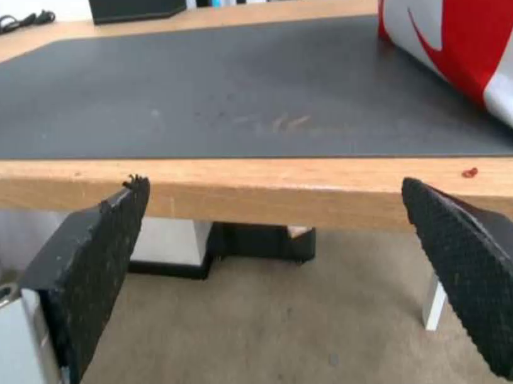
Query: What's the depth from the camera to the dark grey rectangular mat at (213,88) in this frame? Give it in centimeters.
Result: 34.4cm.
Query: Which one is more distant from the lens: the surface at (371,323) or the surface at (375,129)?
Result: The surface at (371,323).
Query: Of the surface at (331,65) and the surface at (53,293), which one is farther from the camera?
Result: The surface at (331,65).
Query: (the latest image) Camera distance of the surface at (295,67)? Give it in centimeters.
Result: 36.3cm.
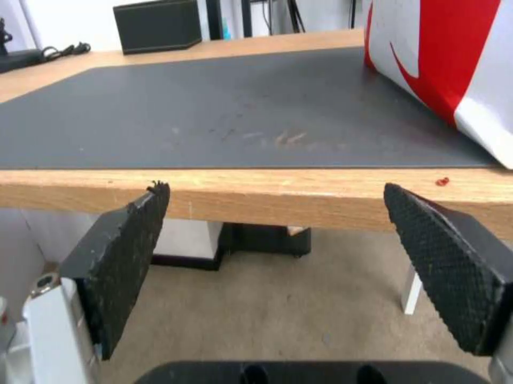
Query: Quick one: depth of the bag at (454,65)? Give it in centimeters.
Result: 20.0cm.
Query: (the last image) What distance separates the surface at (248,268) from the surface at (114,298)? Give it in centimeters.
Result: 124.0cm.
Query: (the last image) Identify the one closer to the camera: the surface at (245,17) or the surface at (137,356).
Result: The surface at (137,356).
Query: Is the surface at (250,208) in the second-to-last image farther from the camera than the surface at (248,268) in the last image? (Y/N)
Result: N.
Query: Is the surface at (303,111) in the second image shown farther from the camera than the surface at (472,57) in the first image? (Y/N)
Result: Y.
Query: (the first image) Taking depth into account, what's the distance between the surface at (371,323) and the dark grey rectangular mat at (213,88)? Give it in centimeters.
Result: 99.8cm.
